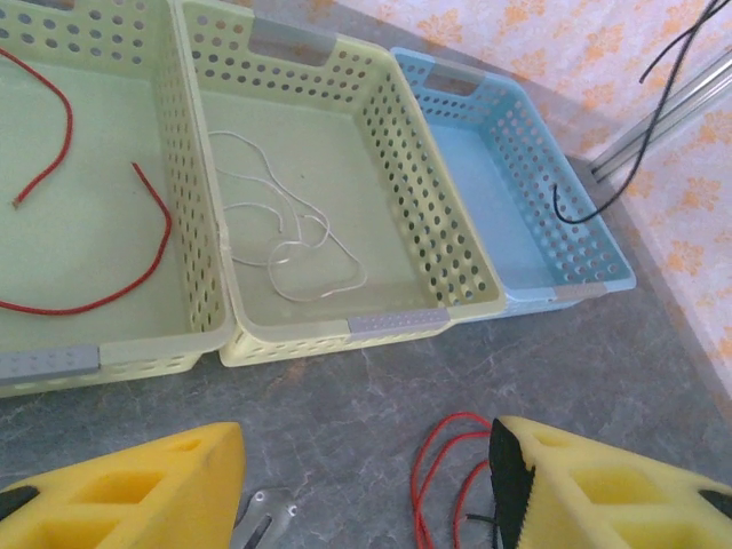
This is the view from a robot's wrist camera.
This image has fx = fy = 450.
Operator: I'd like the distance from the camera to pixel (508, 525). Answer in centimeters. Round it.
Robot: 8 cm or so.
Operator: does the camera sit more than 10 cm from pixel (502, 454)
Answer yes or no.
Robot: No.
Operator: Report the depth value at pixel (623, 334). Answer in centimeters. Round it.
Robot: Estimated at 55 cm.
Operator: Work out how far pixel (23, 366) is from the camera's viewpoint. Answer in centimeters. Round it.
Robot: 18 cm.
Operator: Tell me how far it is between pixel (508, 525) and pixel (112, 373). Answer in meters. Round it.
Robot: Somewhere around 0.23 m.
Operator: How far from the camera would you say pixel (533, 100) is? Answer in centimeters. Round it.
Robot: It's 62 cm away.
